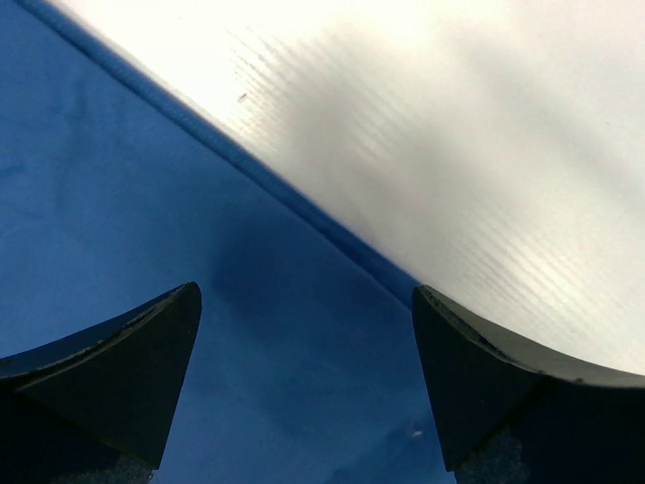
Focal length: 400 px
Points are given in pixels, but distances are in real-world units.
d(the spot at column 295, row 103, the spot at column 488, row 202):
88 millimetres.
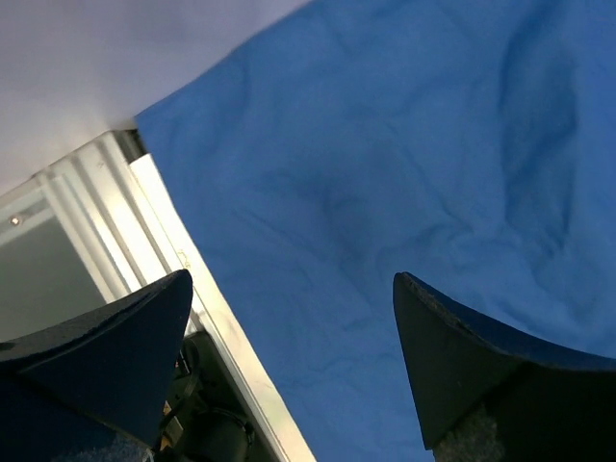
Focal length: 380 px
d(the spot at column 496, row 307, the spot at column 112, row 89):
333 millimetres.
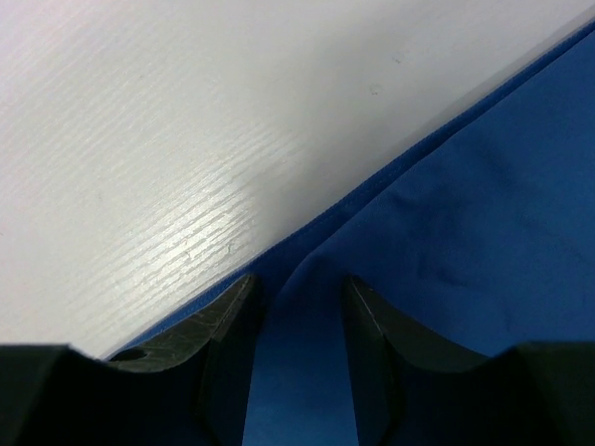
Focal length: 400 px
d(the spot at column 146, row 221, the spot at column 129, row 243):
11 millimetres.
